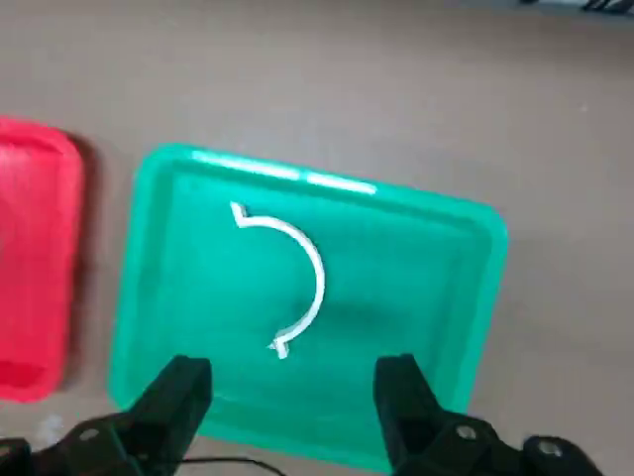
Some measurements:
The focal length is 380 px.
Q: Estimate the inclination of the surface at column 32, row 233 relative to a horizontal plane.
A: 1 degree
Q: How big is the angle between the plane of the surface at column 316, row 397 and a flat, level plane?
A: 0 degrees
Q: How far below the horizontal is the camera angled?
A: 83 degrees
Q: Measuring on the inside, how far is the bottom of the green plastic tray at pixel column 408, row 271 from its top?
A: 2.5 cm
